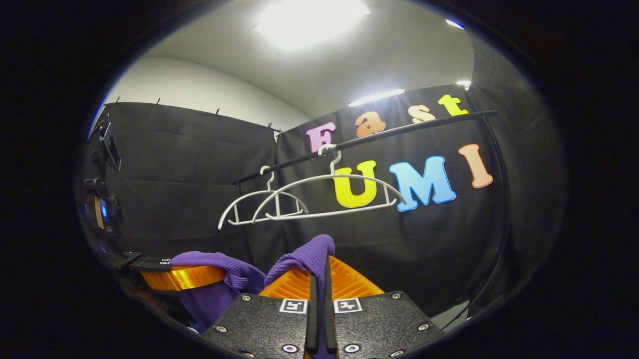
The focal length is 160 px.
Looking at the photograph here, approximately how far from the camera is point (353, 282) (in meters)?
0.088

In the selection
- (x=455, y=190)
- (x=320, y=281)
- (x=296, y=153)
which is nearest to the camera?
(x=320, y=281)

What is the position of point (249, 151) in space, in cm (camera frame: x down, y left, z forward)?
(-30.7, 60.3, 124.0)

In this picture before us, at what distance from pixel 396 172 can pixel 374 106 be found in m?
0.617

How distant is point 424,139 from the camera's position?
81.3cm

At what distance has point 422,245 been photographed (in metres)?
0.712

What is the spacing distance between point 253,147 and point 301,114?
197.2 cm

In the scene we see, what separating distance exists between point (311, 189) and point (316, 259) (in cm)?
108.3

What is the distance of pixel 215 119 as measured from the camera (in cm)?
100.8

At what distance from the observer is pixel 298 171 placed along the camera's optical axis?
131.8cm

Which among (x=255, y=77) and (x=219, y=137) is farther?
(x=255, y=77)

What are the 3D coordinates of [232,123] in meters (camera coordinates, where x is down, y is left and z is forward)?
(-0.583, 0.763, 1.149)

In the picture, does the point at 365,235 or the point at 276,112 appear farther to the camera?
the point at 276,112

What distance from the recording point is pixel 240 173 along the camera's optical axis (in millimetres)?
1112

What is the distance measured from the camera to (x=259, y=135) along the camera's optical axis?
1382 millimetres

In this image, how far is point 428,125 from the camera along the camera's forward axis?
0.268 metres

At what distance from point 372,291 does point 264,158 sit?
1.429 m

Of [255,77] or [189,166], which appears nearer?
[189,166]

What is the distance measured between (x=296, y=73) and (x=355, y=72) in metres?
0.873

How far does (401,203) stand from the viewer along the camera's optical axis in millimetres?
832

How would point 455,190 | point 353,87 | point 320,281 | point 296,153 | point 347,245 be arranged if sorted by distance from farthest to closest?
point 353,87
point 296,153
point 347,245
point 455,190
point 320,281

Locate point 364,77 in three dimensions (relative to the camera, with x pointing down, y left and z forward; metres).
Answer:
(-1.868, -0.687, 1.896)

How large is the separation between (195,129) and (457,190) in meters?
1.765
